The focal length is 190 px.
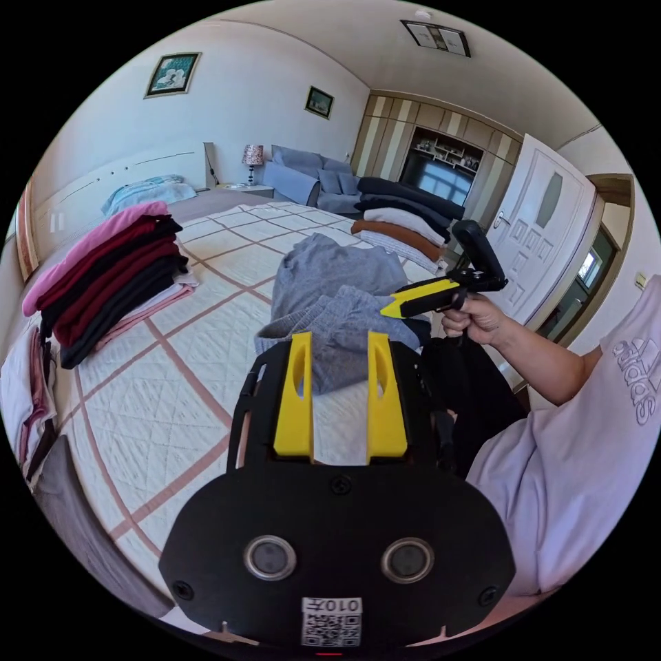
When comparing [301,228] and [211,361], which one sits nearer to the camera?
[211,361]

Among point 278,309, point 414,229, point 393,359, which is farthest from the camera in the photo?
point 414,229

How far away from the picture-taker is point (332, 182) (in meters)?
2.555

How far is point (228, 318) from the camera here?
0.325 meters

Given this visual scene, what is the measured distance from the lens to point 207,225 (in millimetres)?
659

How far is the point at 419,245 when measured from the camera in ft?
2.156

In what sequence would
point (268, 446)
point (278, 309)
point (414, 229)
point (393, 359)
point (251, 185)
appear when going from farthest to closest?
point (251, 185) > point (414, 229) > point (278, 309) > point (393, 359) > point (268, 446)

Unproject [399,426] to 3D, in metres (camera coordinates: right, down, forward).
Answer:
(0.026, 0.035, 0.068)

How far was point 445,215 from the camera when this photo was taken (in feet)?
1.803

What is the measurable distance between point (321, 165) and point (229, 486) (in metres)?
3.657

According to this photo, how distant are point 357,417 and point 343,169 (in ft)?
13.390

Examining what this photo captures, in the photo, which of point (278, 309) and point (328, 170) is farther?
point (328, 170)

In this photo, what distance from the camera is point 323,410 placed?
254mm

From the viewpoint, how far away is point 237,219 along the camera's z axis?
733 mm

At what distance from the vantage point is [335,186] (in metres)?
2.638

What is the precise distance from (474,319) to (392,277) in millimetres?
353

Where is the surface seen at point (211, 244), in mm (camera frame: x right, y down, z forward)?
(-407, -313, 529)

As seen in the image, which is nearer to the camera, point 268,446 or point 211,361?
point 268,446

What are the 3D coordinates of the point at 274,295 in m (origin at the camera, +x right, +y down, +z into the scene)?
(-0.121, -0.088, 0.386)

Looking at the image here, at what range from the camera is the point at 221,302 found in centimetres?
35.1

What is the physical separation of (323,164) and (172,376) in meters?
3.618

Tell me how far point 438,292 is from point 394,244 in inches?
23.73

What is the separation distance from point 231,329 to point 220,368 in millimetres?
80
